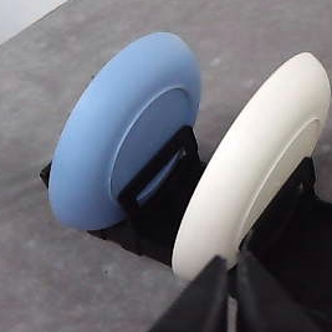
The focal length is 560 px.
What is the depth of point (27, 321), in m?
0.51
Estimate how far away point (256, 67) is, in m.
0.75
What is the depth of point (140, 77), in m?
0.46
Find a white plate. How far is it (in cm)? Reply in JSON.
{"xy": [256, 163], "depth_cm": 36.1}
